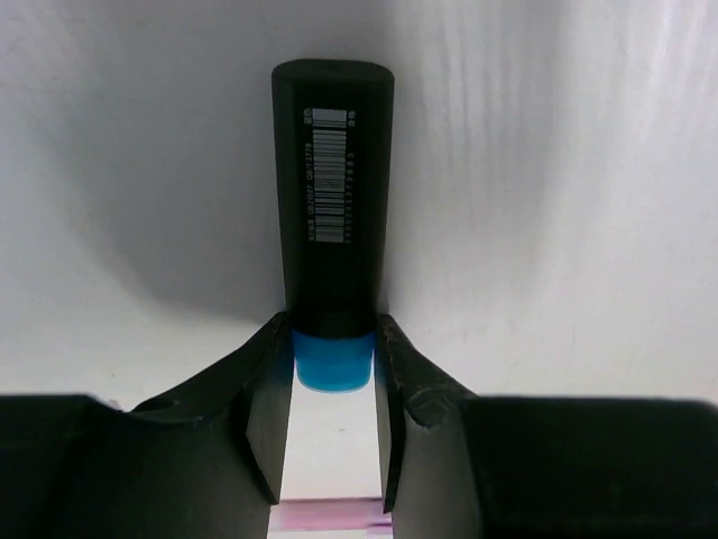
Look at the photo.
Operator: Please report the distance between the lens and the surface at (675,167).
Robot: 4.4 in
Operator: Could you check which is nearer to the camera, the surface at (613,238) or the surface at (537,74)?
Robot: the surface at (537,74)
Operator: What's the depth of the surface at (337,62) in this frame?
Robot: 3.5 in
Operator: What's the range from the camera to the surface at (22,340)?
Robot: 6.0 in
Operator: Does the surface at (20,325) sit beyond the 7.4 in mark from the camera? Reply YES or NO.
Robot: NO
Operator: Can you tell how far the surface at (62,352) is from the camera?
Robot: 6.3 in
